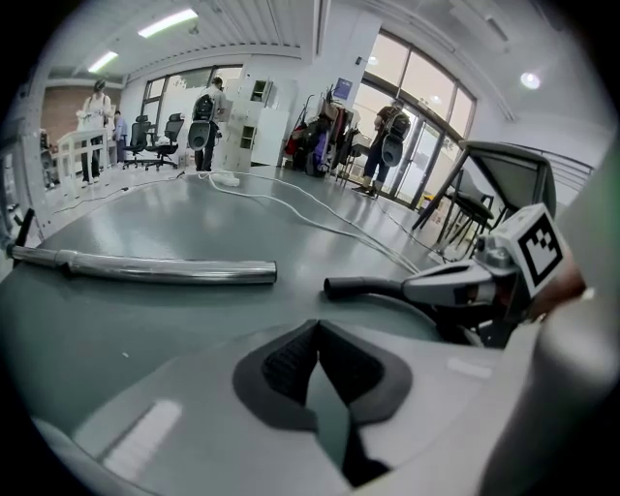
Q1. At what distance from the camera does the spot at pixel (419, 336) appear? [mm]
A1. 208 mm

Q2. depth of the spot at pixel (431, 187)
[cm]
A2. 342.0 cm

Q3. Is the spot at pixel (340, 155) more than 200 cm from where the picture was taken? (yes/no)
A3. Yes

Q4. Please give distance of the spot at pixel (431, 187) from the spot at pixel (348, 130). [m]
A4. 3.022 m

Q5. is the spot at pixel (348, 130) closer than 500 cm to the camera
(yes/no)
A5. Yes

